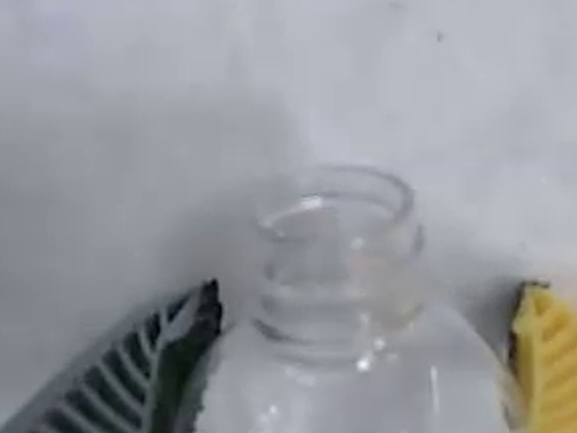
(1) Looking at this photo, what's the depth of point (x=68, y=392)? Tell me briefly.
Solution: It's 0.104 metres away.
(2) Depth to point (x=416, y=32), please. Tell me briefly.
Solution: It's 0.112 metres away.
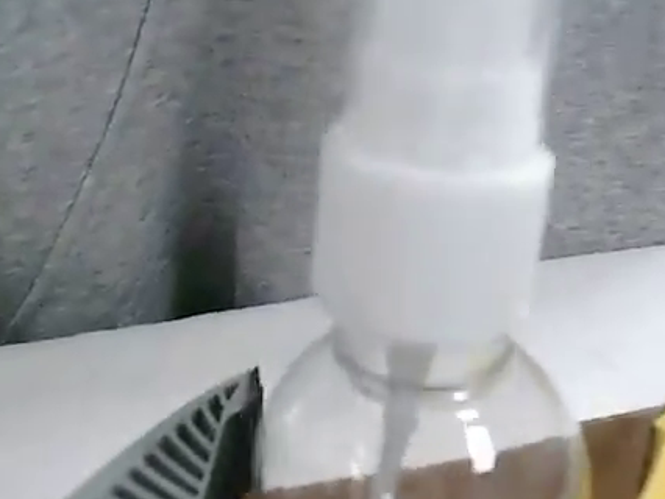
(3) Looking at this photo, what's the depth of the bottle at (x=417, y=485)? Tell me briefly.
Solution: It's 0.094 metres away.
(4) Depth to point (x=261, y=256), please. Tell me briefly.
Solution: It's 0.256 metres away.
